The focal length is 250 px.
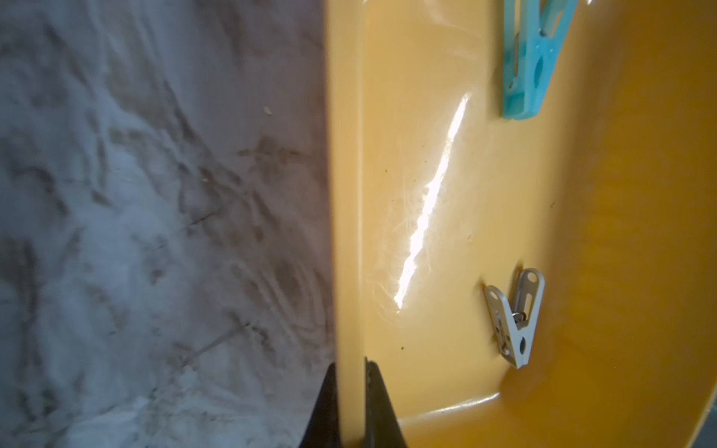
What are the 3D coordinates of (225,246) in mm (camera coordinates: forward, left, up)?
(108, 55, -5)

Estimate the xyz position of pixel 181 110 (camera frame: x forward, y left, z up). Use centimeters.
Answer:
(9.2, 6.4, 4.2)

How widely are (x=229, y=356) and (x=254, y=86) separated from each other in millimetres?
113

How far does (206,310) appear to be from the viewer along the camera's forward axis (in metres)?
0.113

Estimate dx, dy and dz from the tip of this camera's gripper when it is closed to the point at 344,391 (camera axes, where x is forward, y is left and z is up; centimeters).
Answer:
(-3.5, 0.3, 1.5)

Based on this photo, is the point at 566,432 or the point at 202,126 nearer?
the point at 202,126

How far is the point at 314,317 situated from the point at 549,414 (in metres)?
0.152

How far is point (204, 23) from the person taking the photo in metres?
0.088

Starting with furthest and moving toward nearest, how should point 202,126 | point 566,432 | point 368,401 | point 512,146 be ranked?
point 566,432 → point 512,146 → point 202,126 → point 368,401

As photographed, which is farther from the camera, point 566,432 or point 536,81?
point 566,432

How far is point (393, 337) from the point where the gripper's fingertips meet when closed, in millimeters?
42

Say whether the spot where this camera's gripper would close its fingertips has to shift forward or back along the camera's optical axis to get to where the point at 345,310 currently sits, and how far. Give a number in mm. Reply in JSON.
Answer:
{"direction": "back", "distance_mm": 39}

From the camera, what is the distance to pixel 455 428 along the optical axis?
152 mm

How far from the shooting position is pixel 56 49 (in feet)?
0.263

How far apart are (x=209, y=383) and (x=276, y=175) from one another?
100 mm

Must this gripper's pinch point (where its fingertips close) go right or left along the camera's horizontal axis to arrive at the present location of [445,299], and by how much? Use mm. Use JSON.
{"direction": "right", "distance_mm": 49}

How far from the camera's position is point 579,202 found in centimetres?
13.9

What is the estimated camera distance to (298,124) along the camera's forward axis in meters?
0.104

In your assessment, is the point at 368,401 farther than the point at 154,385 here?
No

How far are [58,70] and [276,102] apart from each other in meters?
0.067

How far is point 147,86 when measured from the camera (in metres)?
0.088

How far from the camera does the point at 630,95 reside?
11.7 centimetres

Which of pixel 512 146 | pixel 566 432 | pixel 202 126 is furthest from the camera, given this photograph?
pixel 566 432

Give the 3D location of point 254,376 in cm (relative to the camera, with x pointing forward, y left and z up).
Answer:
(12.8, 5.1, -6.8)

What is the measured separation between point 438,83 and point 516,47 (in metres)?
0.038

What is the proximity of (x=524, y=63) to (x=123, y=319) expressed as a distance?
195 millimetres

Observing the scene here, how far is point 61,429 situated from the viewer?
0.109 meters
